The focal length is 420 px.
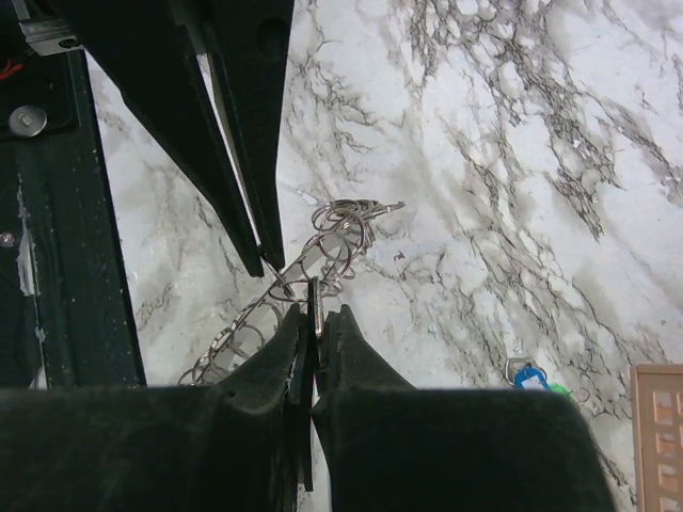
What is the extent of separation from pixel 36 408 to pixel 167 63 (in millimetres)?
75

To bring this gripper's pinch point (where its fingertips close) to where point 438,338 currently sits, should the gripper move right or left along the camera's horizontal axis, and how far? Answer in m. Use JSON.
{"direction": "right", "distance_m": 0.077}

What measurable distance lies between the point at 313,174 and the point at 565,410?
0.331 m

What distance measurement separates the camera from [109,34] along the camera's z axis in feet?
0.254

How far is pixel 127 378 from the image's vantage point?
30.0 centimetres

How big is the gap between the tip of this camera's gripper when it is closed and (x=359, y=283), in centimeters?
18.0

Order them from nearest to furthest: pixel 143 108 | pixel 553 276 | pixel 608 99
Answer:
pixel 143 108 → pixel 553 276 → pixel 608 99

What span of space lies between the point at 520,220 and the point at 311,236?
175 millimetres

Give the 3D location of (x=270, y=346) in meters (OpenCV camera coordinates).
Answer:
(-0.018, 0.021, 0.102)

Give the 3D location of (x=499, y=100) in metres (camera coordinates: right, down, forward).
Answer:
(0.141, -0.144, 0.379)

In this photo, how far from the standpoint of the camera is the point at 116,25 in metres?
0.077

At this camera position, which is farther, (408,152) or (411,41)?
(411,41)

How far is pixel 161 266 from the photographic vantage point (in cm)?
32.3

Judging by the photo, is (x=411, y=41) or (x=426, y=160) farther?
(x=411, y=41)

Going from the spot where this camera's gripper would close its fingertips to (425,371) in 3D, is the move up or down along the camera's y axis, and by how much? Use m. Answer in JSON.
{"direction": "down", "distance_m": 0.065}

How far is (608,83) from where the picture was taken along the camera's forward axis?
1.282 feet

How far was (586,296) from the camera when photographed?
1.100 ft

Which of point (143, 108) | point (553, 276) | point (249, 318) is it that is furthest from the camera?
point (553, 276)

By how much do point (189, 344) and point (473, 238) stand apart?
0.777 ft

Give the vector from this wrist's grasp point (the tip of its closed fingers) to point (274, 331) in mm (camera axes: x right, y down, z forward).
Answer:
(-47, 35, 164)

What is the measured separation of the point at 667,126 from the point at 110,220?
496mm

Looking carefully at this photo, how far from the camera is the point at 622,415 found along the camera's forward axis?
0.313 m

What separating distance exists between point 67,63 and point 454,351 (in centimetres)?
40.8

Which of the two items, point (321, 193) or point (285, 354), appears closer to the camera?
point (285, 354)

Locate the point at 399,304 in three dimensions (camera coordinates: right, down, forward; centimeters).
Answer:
(4.3, 3.5, 32.5)

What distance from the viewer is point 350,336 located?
0.108m

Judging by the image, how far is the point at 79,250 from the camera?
32.3cm
